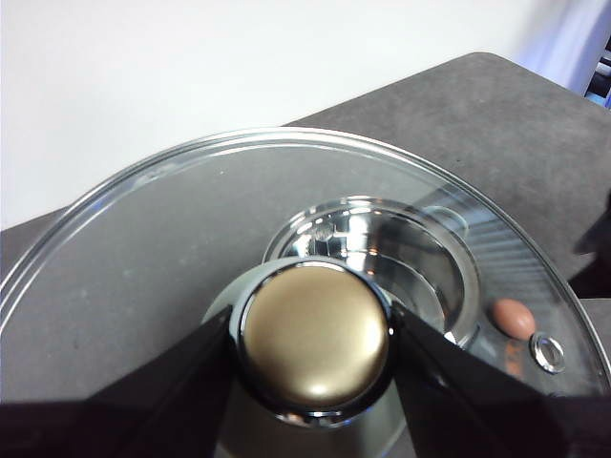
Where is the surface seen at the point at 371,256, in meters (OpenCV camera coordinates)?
(0.066, 0.030, 0.484)

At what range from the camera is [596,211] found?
70.2 cm

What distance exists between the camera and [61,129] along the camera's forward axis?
2.170 feet

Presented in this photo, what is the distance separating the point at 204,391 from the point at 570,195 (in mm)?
783

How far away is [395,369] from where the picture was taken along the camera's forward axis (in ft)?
0.376

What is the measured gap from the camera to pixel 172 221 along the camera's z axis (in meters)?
0.565

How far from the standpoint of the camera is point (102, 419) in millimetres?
61

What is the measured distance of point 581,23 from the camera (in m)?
1.275

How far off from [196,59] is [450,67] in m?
0.636

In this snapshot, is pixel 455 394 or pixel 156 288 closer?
pixel 455 394

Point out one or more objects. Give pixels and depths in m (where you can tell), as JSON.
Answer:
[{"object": "lid", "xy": [192, 239], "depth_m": 0.601}, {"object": "egg", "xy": [516, 317]}, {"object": "pot", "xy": [383, 254]}]

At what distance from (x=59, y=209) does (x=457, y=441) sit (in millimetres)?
805

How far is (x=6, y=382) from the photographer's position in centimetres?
50.1

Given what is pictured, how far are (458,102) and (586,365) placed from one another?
2.792 ft

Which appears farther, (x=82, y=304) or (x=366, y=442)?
(x=82, y=304)

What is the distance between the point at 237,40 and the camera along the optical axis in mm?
729

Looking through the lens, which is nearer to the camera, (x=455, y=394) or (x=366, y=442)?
(x=455, y=394)

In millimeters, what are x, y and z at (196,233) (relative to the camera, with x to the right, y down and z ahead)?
(-158, 5, 591)
